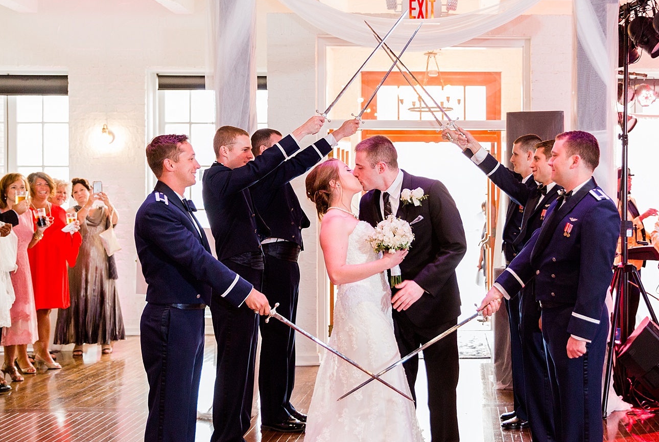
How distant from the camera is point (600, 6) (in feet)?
15.9

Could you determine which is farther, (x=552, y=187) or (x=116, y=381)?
(x=116, y=381)

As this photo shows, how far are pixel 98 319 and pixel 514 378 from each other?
14.2ft

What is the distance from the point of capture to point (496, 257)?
7.80m

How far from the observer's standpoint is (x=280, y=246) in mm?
4586

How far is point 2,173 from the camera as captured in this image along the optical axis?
30.1 feet

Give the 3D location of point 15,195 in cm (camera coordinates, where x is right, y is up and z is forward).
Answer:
(-270, 22, 633)

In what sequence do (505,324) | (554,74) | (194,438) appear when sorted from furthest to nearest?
(554,74) → (505,324) → (194,438)

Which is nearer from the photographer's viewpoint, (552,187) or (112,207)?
(552,187)

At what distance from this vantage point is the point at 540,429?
4048mm

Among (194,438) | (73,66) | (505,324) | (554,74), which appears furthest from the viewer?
(73,66)

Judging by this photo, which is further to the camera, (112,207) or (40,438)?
(112,207)

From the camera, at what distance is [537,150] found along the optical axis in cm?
435

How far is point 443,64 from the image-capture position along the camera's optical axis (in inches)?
284

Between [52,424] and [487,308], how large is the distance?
3.10 metres

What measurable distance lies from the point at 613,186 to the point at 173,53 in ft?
18.9

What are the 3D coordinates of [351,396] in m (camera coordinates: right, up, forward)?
(0.10, -0.82, 3.39)

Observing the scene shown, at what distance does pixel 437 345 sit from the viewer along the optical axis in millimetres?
3603

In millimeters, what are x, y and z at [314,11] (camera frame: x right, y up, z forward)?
(-102, 1490, 5193)

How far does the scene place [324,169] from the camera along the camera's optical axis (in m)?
3.55

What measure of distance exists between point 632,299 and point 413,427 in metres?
3.55

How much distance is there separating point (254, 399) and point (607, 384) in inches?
99.4

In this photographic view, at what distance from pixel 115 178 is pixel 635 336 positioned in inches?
248
